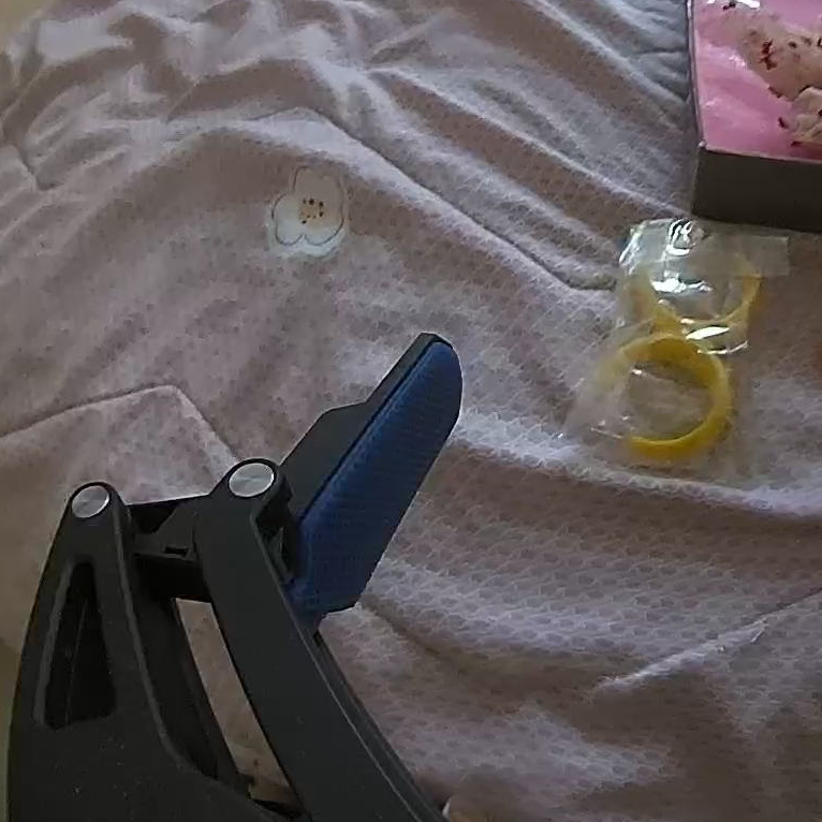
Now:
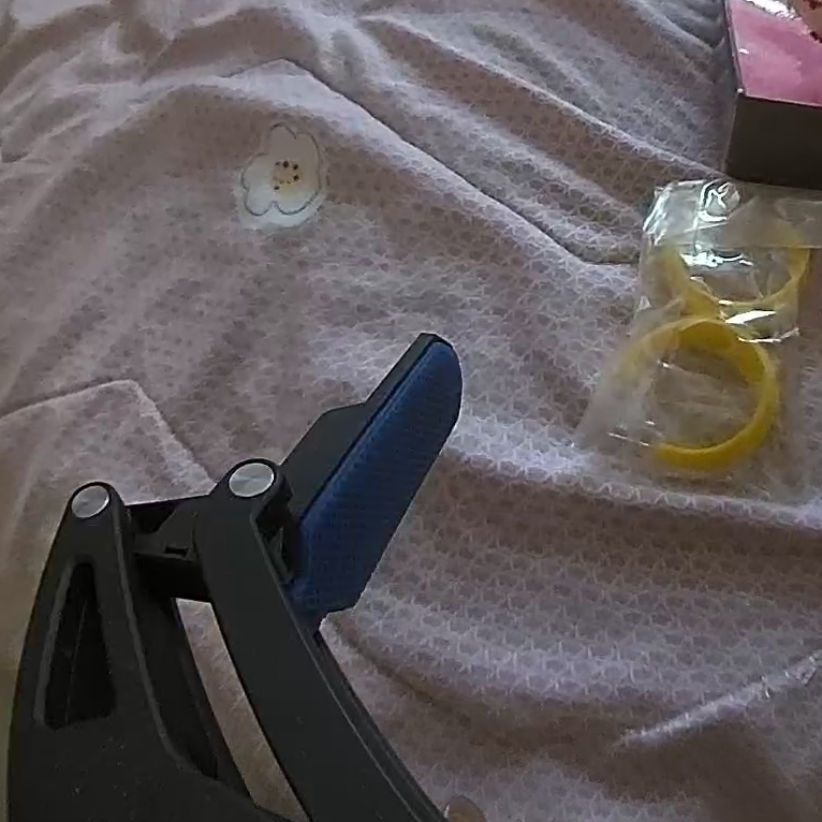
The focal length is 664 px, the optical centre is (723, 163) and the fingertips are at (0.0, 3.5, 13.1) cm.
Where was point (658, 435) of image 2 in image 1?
[631, 429]
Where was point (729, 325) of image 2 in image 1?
[690, 340]
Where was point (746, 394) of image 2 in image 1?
[703, 396]
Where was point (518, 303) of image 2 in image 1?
[516, 321]
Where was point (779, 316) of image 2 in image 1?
[732, 332]
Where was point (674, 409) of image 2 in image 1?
[645, 408]
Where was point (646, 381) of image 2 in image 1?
[621, 385]
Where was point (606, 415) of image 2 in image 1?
[588, 414]
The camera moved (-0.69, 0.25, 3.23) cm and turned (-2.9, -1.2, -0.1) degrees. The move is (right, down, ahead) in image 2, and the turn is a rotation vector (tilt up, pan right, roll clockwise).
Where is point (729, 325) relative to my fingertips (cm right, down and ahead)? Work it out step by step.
Same point in image 1: (690, 340)
Lens distortion: small
Corrected for the turn = (690, 340) rotated by (2.9, 1.2, 0.1) degrees = (704, 304)
Parallax in x = 704 − 729 = -25 px
Pixels from centre = 704 − 723 = -19 px
Depth = (focal length × move right − pixels from centre × move ahead) / parallax = (664 × (-0.69) − (-19) × 3.23) / (-25) = (-458.16 − (-61.37)) / (-25) = -396.79 / (-25) = 15.9 cm
Right of the camera = (x − centre x) × depth / focal length = (729 − 723) × 15.9 / 664 = 0.1 cm
Down from the camera = (y − centre y) × depth / focal length = (325 − 163) × 15.9 / 664 = 3.9 cm
From the fingertips = (right, down, depth) − fingertips = (0.1, 3.9, 15.9) − (0.0, 3.5, 13.1) = (0.1, 0.4, 2.8) cm
Between the fingers? no
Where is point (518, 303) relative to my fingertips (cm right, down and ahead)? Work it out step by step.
Same point in image 1: (516, 321)
Lens distortion: too large to triangulate
Depth by eye ≈ 15.5 cm
Right of the camera ≈ -5.0 cm
Down from the camera ≈ 3.4 cm
From the fingertips = (right, down, depth) − fingertips = (-5.0, 3.4, 15.5) − (0.0, 3.5, 13.1) = (-5.0, -0.1, 2.4) cm
Between the fingers? no
